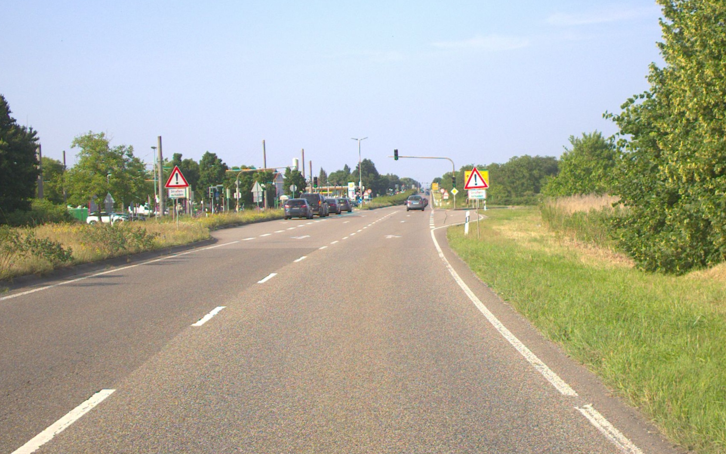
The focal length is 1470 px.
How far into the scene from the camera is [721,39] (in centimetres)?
2658

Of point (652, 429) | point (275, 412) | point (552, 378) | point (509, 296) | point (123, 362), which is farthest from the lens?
point (509, 296)

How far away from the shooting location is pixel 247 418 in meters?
10.1

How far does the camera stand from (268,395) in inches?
441

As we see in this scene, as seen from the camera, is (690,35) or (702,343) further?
(690,35)

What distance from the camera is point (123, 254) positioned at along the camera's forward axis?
3419cm

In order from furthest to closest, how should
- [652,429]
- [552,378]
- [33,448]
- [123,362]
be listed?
[123,362] > [552,378] > [652,429] > [33,448]

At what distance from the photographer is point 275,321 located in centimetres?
1773

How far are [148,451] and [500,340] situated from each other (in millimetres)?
7219

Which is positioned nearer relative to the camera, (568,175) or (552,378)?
(552,378)

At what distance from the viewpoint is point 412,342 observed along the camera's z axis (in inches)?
595

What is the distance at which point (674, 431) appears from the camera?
9.36m

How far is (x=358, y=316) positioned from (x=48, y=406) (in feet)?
26.0

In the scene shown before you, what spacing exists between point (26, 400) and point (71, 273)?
1783 cm

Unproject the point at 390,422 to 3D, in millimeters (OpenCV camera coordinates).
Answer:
(187, 1302, 9893)

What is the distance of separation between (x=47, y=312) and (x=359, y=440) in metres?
10.5

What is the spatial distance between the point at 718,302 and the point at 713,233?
24.8 feet

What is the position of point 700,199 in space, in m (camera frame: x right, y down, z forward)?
(6.43, -0.52, 28.01)

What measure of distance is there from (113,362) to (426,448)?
201 inches

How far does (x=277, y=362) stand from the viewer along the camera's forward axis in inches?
528

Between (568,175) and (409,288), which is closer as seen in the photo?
(409,288)

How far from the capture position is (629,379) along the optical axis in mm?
11638

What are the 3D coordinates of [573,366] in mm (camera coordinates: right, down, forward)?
(1889, 1245, 13195)
